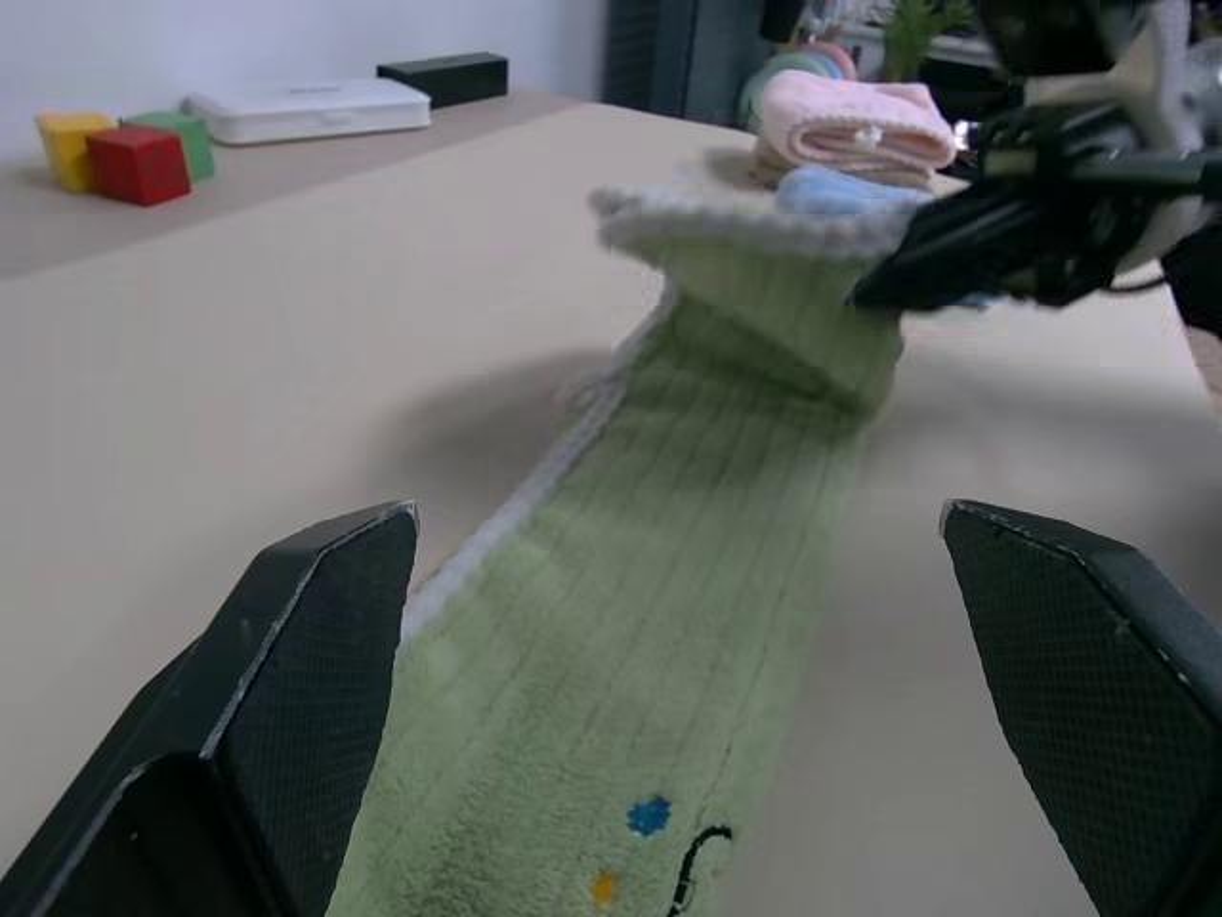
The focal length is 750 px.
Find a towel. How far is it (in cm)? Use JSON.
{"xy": [600, 663], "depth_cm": 20.9}
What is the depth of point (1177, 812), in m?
0.060
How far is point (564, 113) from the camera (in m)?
0.821
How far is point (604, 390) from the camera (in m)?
0.326
